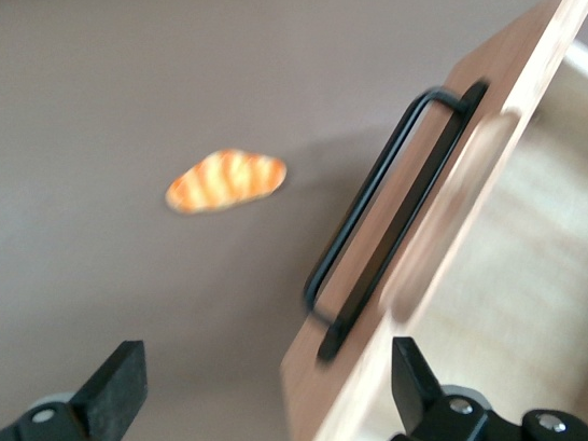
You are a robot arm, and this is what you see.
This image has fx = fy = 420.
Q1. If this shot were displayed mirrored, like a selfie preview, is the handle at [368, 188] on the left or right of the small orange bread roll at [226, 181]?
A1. left

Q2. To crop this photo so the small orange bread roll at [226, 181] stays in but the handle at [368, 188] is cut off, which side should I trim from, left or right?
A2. right

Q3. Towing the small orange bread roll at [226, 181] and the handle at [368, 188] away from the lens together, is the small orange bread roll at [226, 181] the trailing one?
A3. no

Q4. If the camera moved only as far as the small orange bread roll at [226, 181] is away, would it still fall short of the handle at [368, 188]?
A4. no

